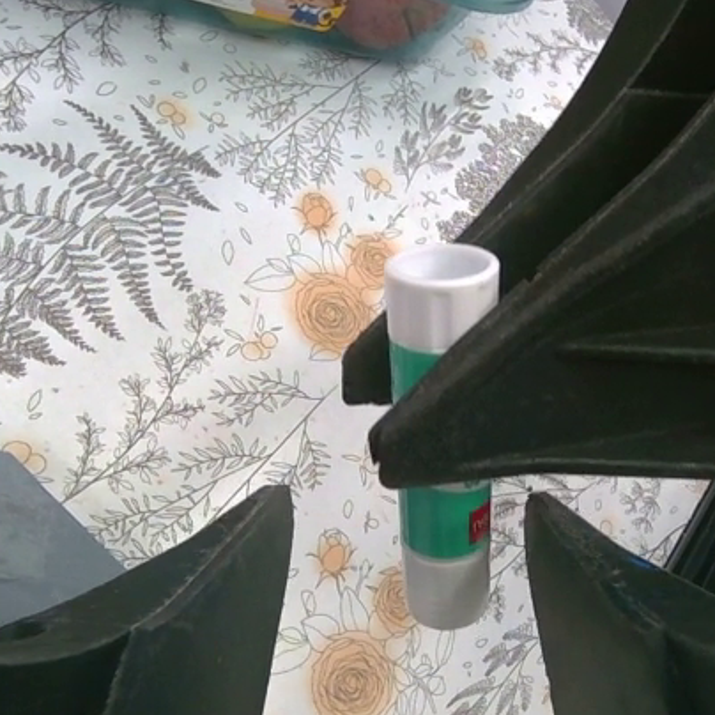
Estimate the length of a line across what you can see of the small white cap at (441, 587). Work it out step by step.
Actual span ≈ 1.7 cm
Edges: (407, 588), (488, 587)
Span in pixels = √((488 - 407)² + (588 - 587)²) = 81 px
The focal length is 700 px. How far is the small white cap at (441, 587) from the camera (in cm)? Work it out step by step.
Depth = focal length · actual span / span in pixels = 700 · 1.7 / 81 = 14.7 cm
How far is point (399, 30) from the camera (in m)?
0.377
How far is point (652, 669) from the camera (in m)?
0.068
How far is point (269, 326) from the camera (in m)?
0.325
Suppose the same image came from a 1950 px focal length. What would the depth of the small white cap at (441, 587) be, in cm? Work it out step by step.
Depth = focal length · actual span / span in pixels = 1950 · 1.7 / 81 = 40.9 cm
